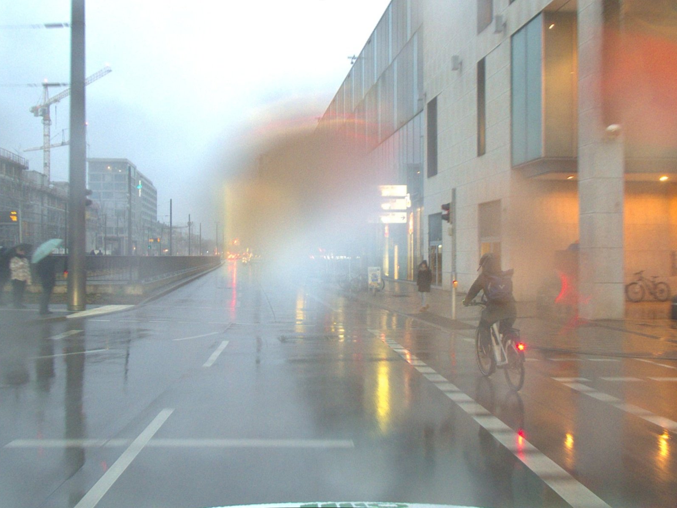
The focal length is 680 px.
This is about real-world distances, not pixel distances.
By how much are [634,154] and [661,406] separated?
29.5 ft

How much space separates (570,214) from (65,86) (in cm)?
1731

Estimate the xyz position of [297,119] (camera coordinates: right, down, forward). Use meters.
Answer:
(-1.80, -5.58, 29.61)

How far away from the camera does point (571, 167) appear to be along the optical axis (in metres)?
22.1

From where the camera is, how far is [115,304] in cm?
2142

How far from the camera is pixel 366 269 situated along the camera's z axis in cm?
3023

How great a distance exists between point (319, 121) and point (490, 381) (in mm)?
22441

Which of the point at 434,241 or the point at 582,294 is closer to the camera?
the point at 582,294

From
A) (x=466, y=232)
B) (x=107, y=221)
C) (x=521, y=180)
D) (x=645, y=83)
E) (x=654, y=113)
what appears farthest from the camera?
(x=107, y=221)

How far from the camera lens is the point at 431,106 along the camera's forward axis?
116 feet

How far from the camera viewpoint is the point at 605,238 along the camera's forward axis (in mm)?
18827

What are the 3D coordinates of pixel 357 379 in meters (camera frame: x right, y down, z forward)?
(0.82, 5.24, 30.04)

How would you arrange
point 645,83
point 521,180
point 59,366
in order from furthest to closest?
1. point 521,180
2. point 645,83
3. point 59,366

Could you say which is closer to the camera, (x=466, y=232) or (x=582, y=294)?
(x=582, y=294)

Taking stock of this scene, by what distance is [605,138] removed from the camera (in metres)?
18.8

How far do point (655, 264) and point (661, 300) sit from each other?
126 cm

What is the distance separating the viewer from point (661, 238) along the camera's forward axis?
25.3 meters

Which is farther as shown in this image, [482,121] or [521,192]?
[482,121]

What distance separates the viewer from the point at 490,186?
2651 cm

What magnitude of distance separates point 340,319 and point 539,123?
39.3 ft

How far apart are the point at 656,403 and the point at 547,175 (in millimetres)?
8870

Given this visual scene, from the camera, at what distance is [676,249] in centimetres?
2574

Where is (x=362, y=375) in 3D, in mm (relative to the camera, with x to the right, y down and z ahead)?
(1055, 5035, 29882)
